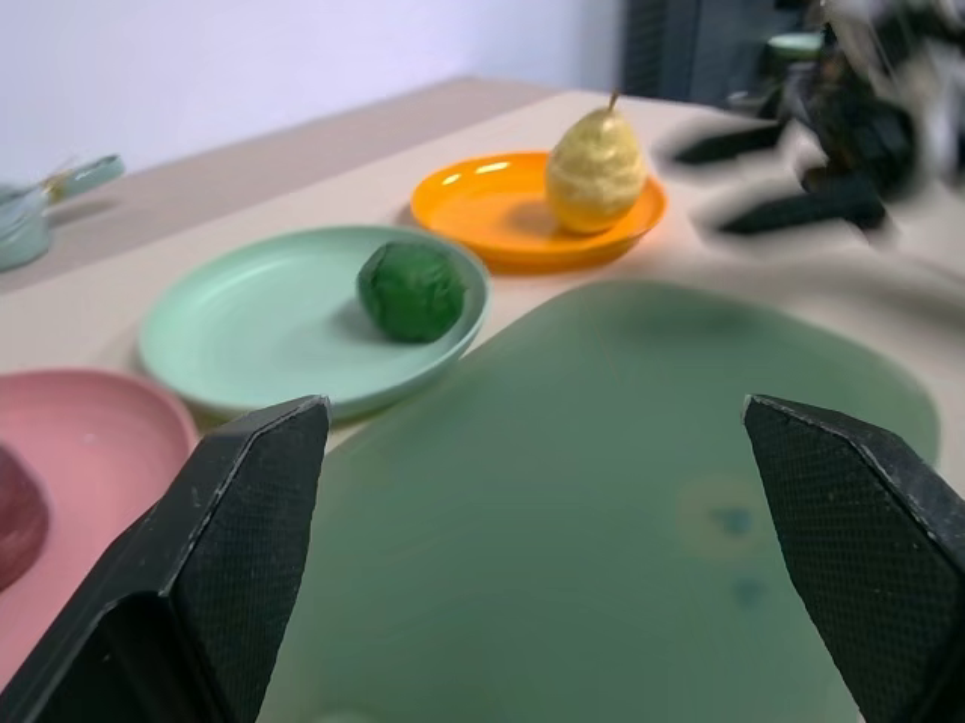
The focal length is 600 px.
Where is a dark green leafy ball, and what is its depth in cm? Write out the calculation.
Pixel: (410, 285)
Edges: (375, 253), (450, 327)
Span in the image = sqrt((450 - 375)**2 + (327 - 253)**2) = 105 px
Actual span ~ 5.8 cm
Distance = focal length * actual span / span in the image = 600 * 5.8 / 105 = 33.1 cm
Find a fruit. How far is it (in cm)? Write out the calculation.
Pixel: (594, 169)
Edges: (551, 206), (637, 142)
Span in the image = sqrt((637 - 551)**2 + (206 - 142)**2) = 107 px
Actual span ~ 7.2 cm
Distance = focal length * actual span / span in the image = 600 * 7.2 / 107 = 40.4 cm
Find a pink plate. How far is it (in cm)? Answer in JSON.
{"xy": [106, 440], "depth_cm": 26.9}
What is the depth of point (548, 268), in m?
0.403
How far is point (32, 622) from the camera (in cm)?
20.1
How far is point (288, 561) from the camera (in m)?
0.081
